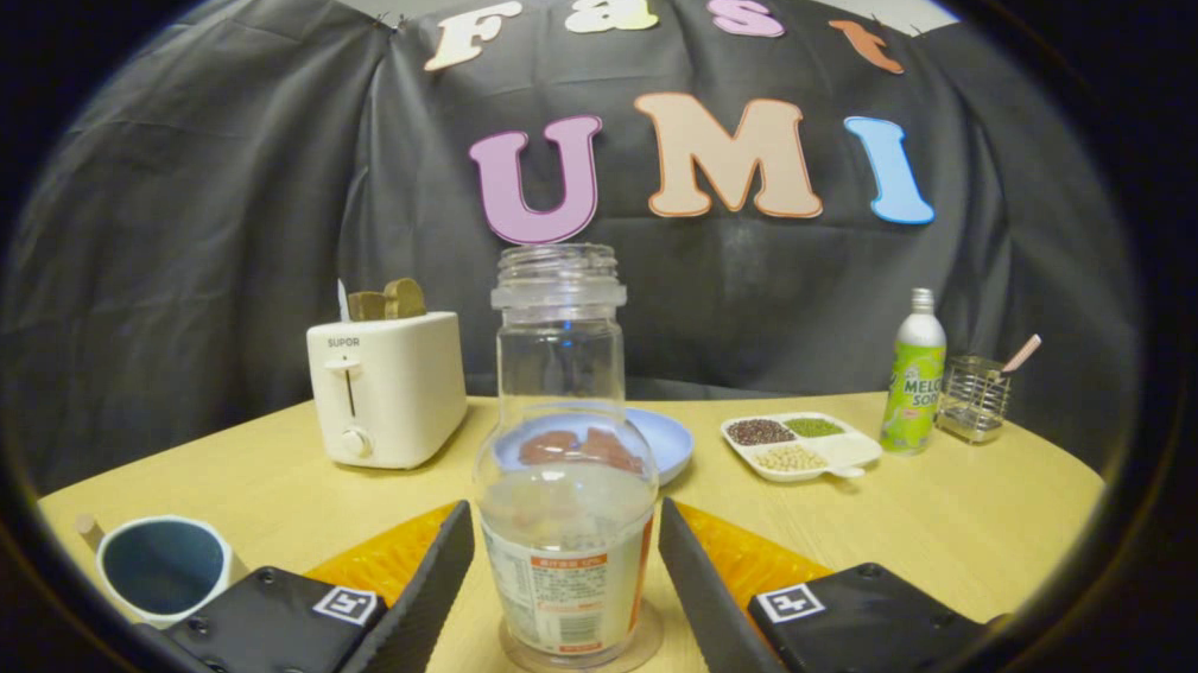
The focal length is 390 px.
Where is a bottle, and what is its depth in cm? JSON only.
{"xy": [565, 474], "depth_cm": 10.8}
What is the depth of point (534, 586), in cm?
10.7
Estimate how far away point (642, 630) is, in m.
0.148
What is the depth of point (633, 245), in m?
0.720
